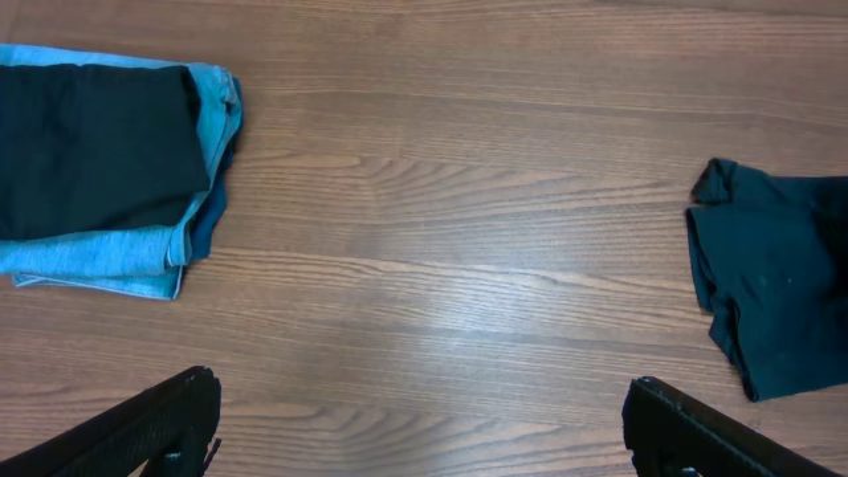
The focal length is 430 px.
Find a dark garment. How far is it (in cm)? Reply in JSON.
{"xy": [104, 170], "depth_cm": 39.7}
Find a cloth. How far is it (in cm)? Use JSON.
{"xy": [86, 259], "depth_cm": 42.3}
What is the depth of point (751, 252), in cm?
48.4
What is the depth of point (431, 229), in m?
0.500
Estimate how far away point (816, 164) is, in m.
0.523
